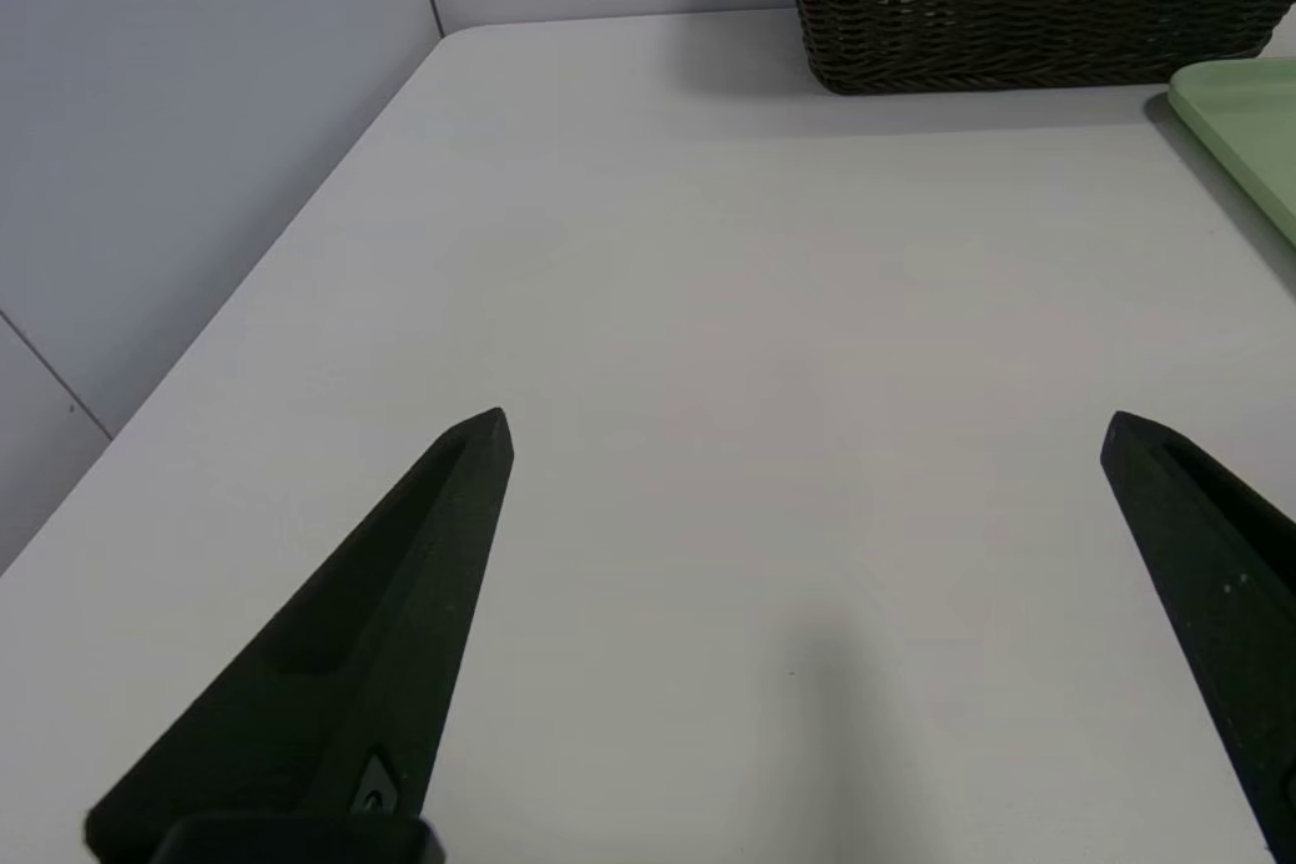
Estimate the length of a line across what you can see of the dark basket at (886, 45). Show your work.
Real span ≈ 23.4 cm
Edge pixels: (806, 46), (1262, 46)
Apparent span = 1262 - 806 = 456 px
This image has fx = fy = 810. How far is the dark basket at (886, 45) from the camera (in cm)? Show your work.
Depth = focal length × real span / apparent span = 810 × 23.4 / 456 = 41.6 cm
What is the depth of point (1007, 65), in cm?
41.8
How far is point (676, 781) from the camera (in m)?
0.181
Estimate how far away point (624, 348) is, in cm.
29.4
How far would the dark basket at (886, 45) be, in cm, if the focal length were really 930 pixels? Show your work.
Depth = focal length × real span / apparent span = 930 × 23.4 / 456 = 47.7 cm
